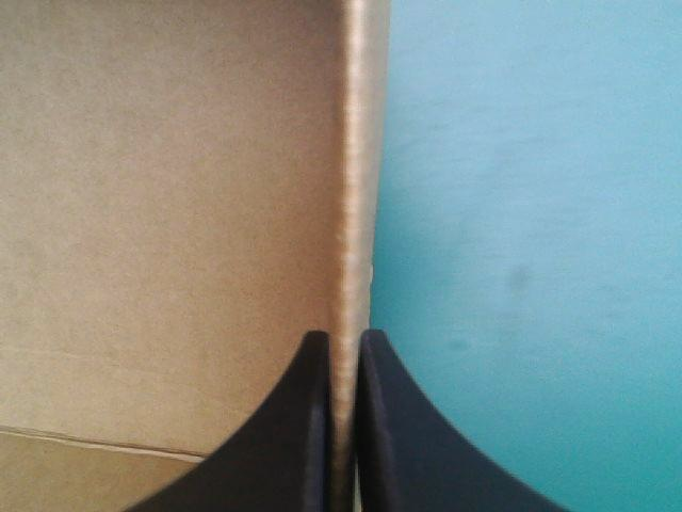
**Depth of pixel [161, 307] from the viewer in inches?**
7.7

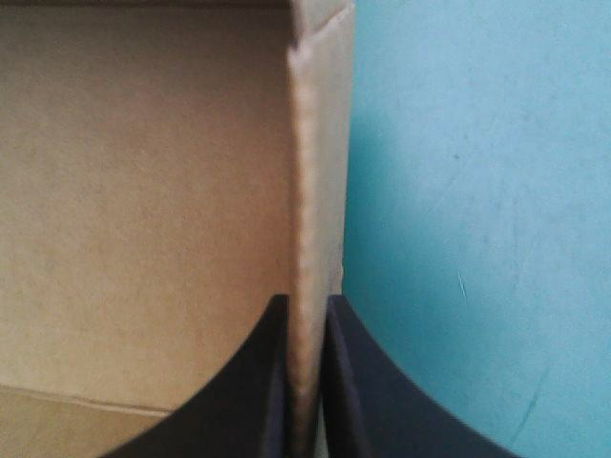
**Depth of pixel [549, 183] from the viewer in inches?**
7.8

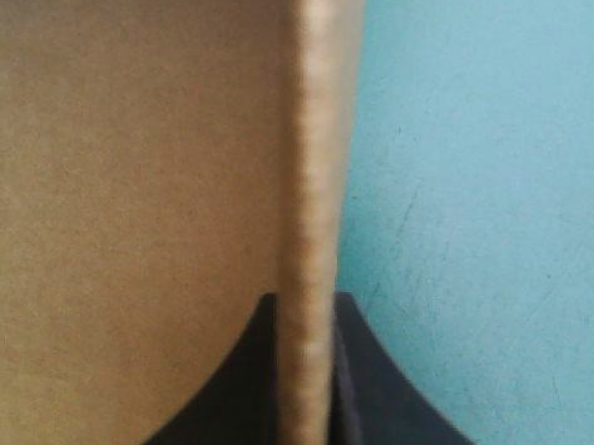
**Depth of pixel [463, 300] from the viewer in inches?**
13.0

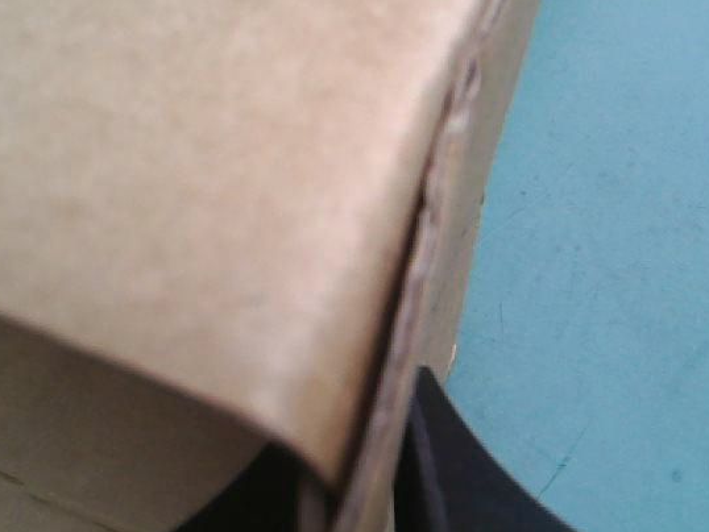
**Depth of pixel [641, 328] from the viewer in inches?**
9.5

